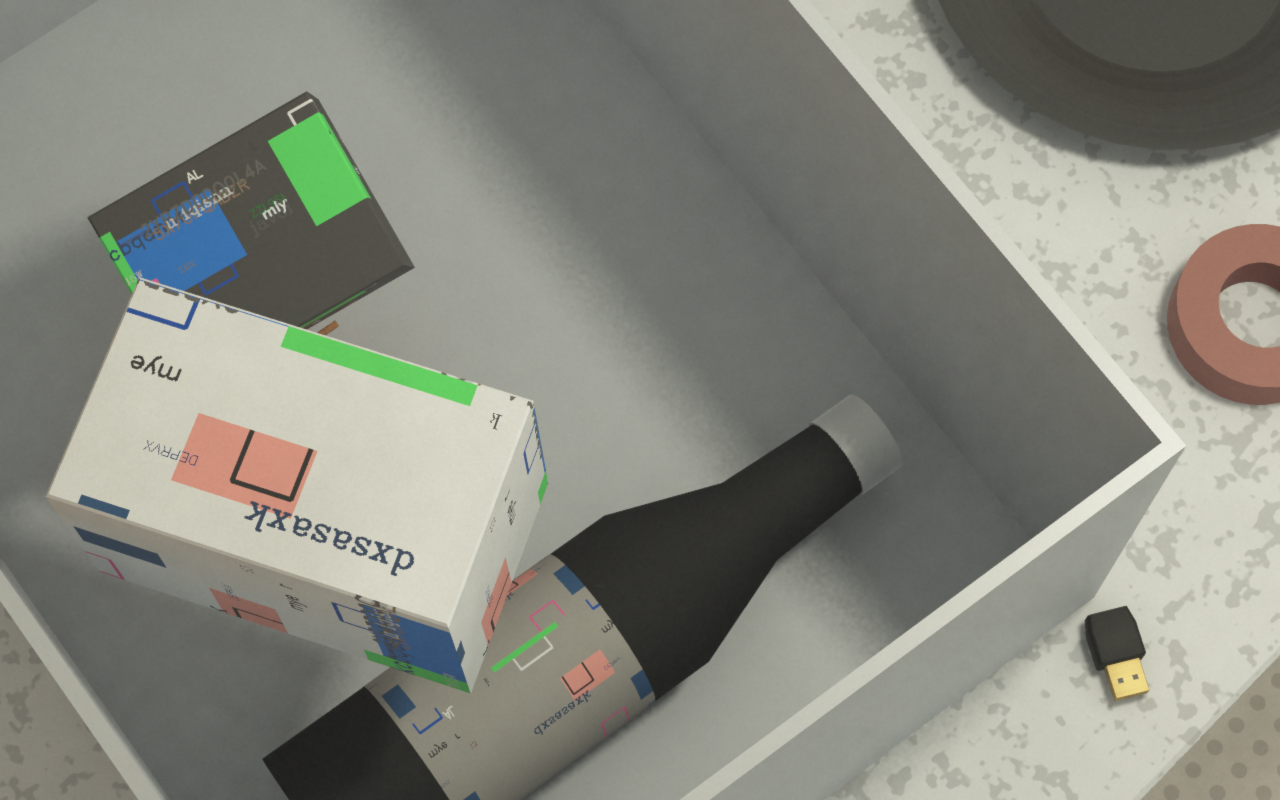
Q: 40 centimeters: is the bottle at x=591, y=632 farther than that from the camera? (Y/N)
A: Y.
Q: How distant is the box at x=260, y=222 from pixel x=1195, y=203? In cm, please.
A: 35.0 centimeters.
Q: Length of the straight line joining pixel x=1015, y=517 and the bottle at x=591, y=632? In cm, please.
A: 16.7 centimeters.
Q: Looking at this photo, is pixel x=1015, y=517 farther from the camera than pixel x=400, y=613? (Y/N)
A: Y.
